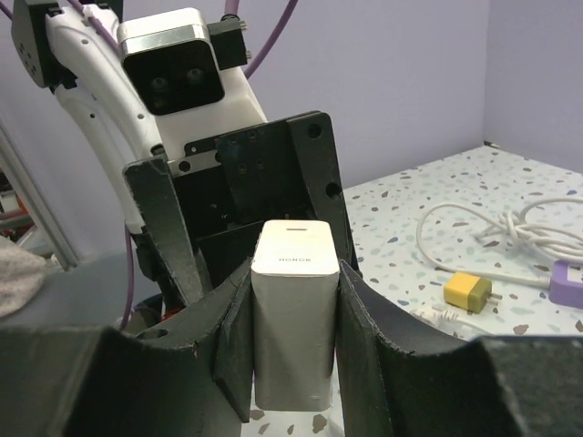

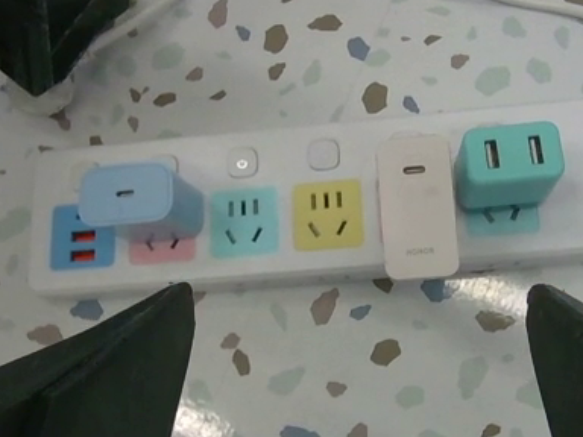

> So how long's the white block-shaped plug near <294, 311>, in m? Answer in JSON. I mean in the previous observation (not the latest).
{"result_m": 0.071}
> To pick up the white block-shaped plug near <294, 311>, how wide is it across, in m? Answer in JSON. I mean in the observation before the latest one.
{"result_m": 0.026}
